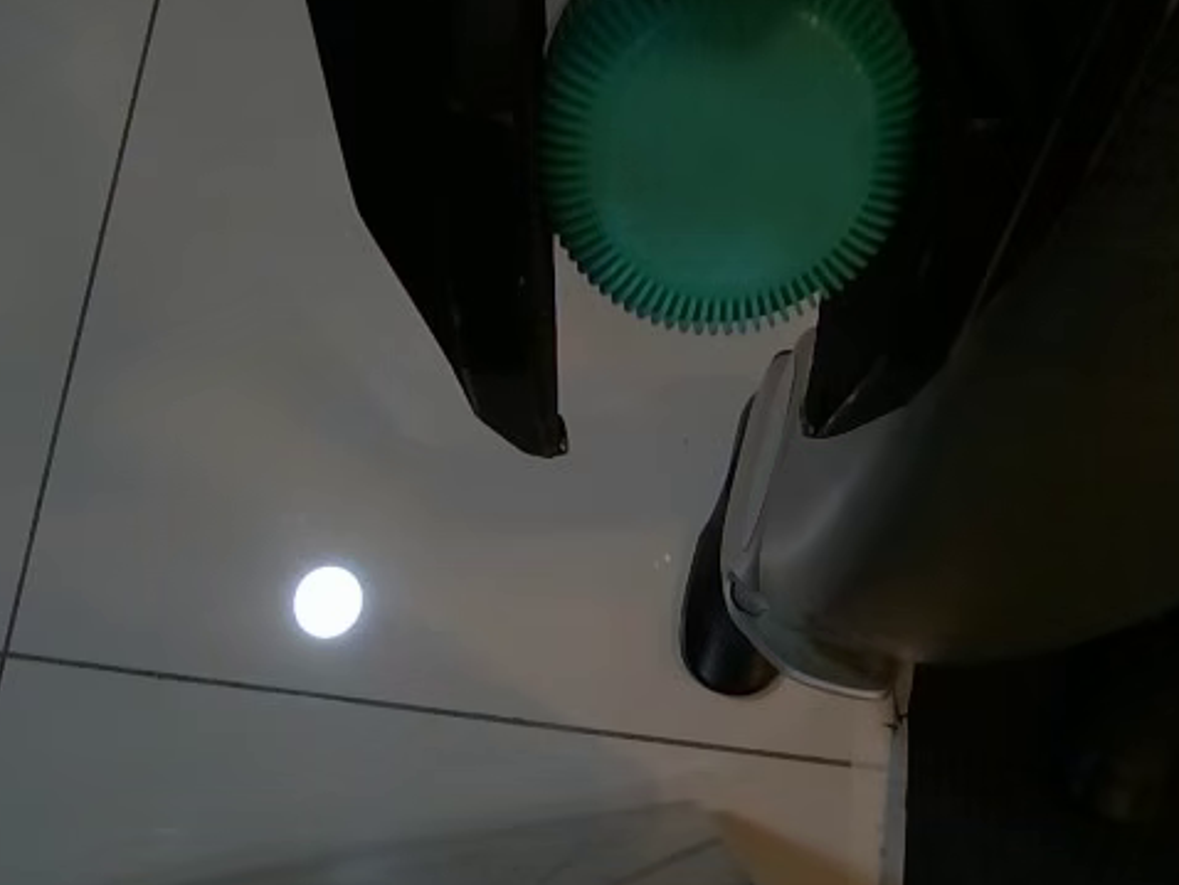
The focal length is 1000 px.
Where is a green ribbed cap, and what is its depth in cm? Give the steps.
Pixel: (731, 136)
Opposite edges: (543, 145), (911, 145)
Size in the image = 911 - 543 = 368 px
Actual size ≈ 2.8 cm
Distance = focal length * actual size / size in the image = 1000 * 2.8 / 368 = 7.6 cm
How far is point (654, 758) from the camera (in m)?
0.631
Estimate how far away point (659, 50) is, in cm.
7.3
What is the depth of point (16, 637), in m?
0.613
